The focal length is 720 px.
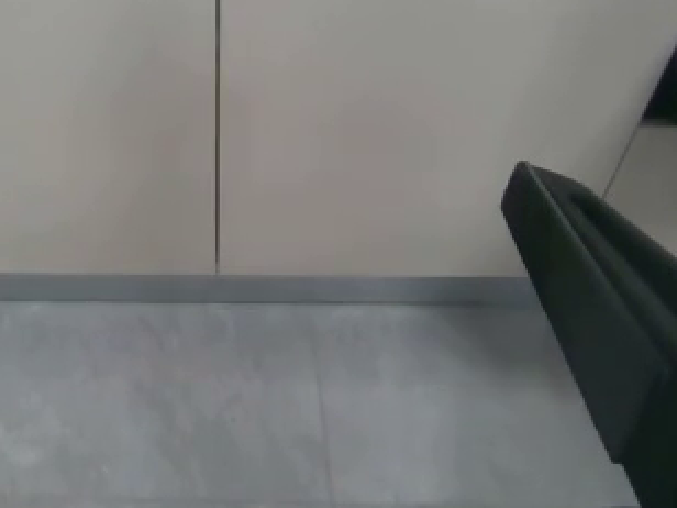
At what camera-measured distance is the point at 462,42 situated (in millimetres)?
683

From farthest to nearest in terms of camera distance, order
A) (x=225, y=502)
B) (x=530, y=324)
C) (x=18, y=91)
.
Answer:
1. (x=530, y=324)
2. (x=225, y=502)
3. (x=18, y=91)

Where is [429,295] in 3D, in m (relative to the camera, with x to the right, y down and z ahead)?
(0.119, 0.056, 1.034)

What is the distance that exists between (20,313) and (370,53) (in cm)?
59.9

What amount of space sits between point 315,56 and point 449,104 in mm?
148

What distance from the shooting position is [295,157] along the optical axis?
0.756m

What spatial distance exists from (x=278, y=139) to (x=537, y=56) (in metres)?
0.254

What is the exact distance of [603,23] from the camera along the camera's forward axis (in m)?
0.690

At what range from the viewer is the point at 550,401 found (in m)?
0.961

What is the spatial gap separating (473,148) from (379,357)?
1.054ft

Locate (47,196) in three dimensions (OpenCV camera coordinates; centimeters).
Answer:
(-31.8, -6.3, 74.3)

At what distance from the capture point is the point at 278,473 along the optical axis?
837mm

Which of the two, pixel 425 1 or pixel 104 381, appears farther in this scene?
pixel 104 381

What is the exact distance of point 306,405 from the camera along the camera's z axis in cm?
90.7

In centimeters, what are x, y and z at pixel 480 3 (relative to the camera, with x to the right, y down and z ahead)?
(12.1, -22.1, 65.5)

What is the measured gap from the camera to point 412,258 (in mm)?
899

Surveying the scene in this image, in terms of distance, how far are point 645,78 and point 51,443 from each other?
74.5cm

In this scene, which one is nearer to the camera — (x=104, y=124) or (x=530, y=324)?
(x=104, y=124)

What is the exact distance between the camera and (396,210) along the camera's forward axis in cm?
83.5

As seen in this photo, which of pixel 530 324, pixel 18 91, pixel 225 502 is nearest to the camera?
pixel 18 91

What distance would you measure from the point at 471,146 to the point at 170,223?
334 mm

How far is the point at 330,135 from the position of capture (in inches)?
29.21
